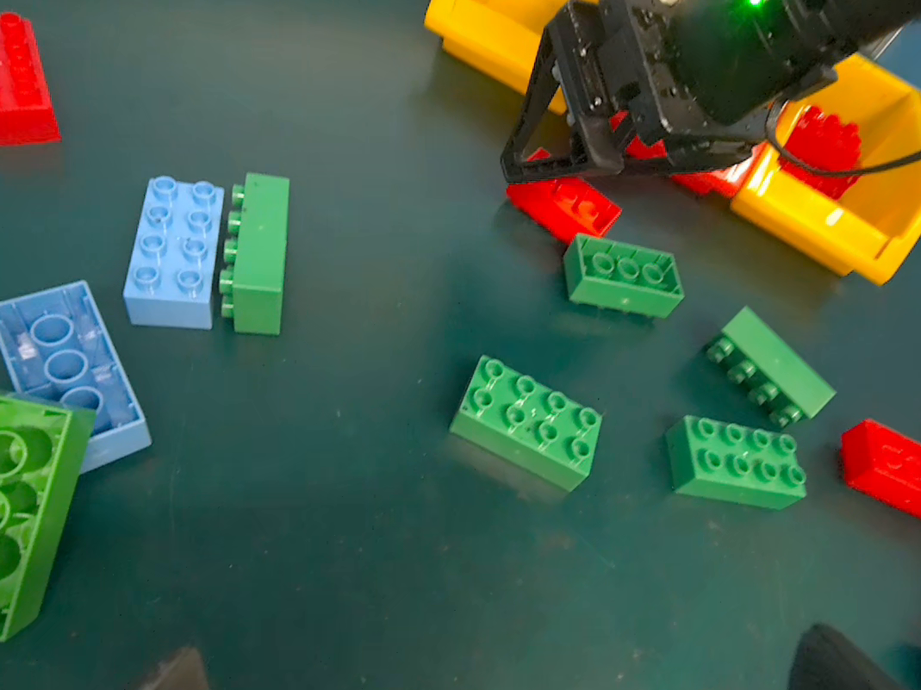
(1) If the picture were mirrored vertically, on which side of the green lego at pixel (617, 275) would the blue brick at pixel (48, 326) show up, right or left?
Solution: left
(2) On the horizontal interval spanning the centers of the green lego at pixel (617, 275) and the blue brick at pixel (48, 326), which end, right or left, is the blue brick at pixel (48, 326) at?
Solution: left
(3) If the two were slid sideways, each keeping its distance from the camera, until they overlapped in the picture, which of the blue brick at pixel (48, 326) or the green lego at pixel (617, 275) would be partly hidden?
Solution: the green lego
